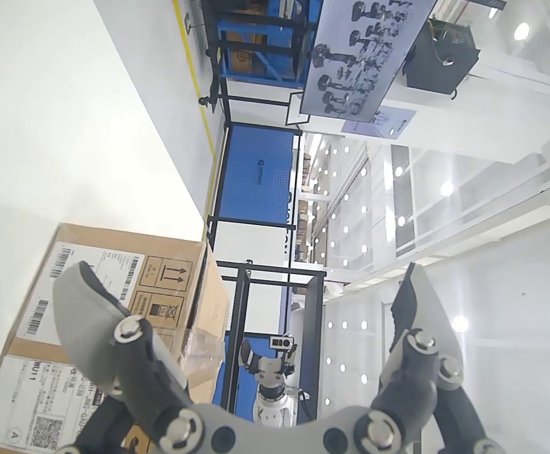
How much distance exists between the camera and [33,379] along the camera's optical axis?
0.676ft

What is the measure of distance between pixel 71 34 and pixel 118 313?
32.7cm

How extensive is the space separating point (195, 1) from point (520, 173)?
4.669 meters

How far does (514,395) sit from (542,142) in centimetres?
364.0

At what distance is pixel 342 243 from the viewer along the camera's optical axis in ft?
19.679

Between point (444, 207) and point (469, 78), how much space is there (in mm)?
2103

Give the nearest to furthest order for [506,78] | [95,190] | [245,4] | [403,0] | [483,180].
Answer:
[95,190]
[403,0]
[245,4]
[506,78]
[483,180]

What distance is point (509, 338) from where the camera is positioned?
3629 mm

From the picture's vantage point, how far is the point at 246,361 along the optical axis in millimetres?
569

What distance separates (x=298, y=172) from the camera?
3.873 m

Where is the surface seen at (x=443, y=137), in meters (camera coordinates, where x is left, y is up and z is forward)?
(-2.411, 1.284, 3.787)

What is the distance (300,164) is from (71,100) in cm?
377.9

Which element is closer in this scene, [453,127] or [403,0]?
[403,0]

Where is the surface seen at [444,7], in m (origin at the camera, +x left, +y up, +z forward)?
(-2.113, 2.752, 3.291)

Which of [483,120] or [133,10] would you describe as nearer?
[133,10]

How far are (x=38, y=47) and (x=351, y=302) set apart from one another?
21.123 ft

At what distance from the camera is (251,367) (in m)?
0.574

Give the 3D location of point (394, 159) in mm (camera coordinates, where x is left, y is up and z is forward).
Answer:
(-2330, 1313, 5213)

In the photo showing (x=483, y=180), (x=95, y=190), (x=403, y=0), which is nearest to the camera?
(x=95, y=190)

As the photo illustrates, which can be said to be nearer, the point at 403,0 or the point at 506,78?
the point at 403,0

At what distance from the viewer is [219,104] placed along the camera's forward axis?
140.26 inches

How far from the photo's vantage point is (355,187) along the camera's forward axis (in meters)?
6.082

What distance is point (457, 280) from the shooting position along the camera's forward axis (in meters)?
4.448
